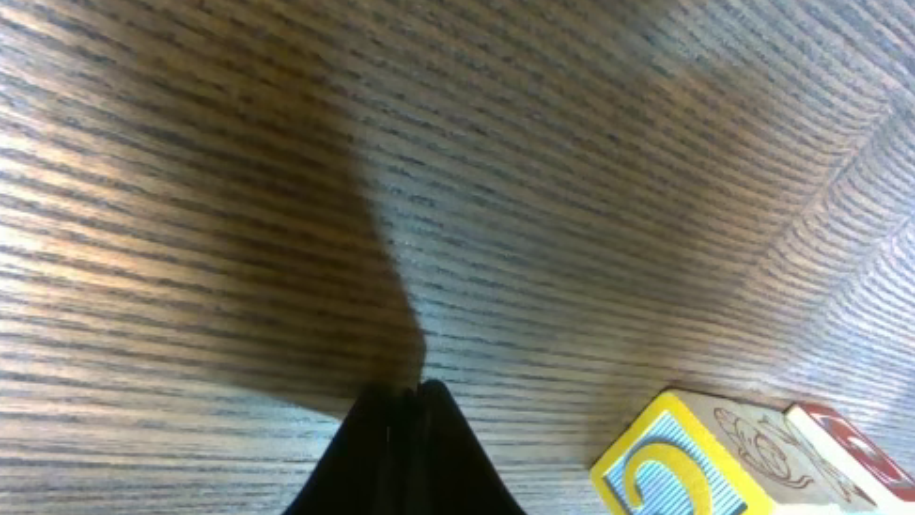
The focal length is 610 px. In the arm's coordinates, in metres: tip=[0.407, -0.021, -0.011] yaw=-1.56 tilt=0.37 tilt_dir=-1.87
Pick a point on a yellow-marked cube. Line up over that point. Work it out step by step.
Yellow-marked cube: pixel (711, 468)
Spot straight below the gripper: (395, 391)
Offset right in the picture: about 0.058 m
Offset up in the picture: about -0.027 m
Picture right, in the arm's axes = (cos(yaw), sin(yaw)) = (cos(-1.56), sin(-1.56)) = (0.011, -1.000)
Picture up, in the arm's axes = (-sin(yaw), cos(yaw)) = (1.000, 0.011)
Move = offset right * picture right + offset up * picture up = 0.058 * (0.011, -1.000) + (-0.027) * (1.000, 0.011) = (-0.026, -0.058) m
New position = tip + move = (0.407, -0.021) + (-0.026, -0.058) = (0.381, -0.079) m
Length of the move = sqrt((-0.026)^2 + (-0.058)^2) = 0.064 m
Lined up to begin with (within 0.02 m)? 0.064 >= 0.02, so no
